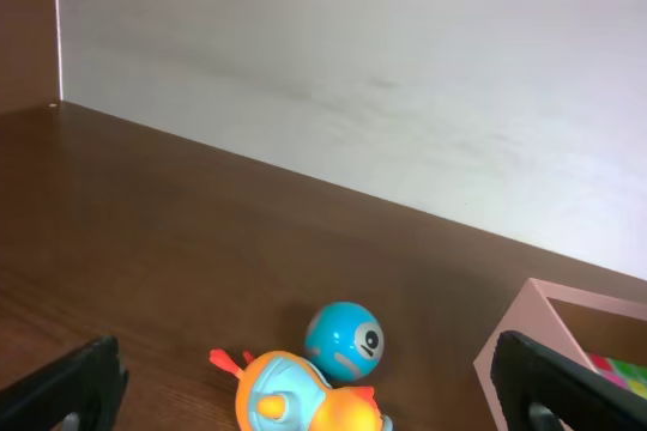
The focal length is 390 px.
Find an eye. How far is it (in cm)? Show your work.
Position in the image: (368, 335)
Edges: (369, 322), (369, 359)
Span in pixels = 359 - 322 = 37 px
Real span ~ 2.6 cm
Distance = focal length * real span / span in pixels = 390 * 2.6 / 37 = 27.4 cm
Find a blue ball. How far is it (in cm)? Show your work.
Position in the image: (344, 334)
Edges: (316, 316), (374, 367)
Span in pixels = sqrt((374 - 316)**2 + (367 - 316)**2) = 77 px
Real span ~ 5.4 cm
Distance = focal length * real span / span in pixels = 390 * 5.4 / 77 = 27.4 cm
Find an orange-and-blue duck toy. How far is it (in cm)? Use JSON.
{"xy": [289, 400], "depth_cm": 22.2}
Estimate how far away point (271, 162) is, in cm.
64.3
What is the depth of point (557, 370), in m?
0.072
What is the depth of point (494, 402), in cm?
31.4
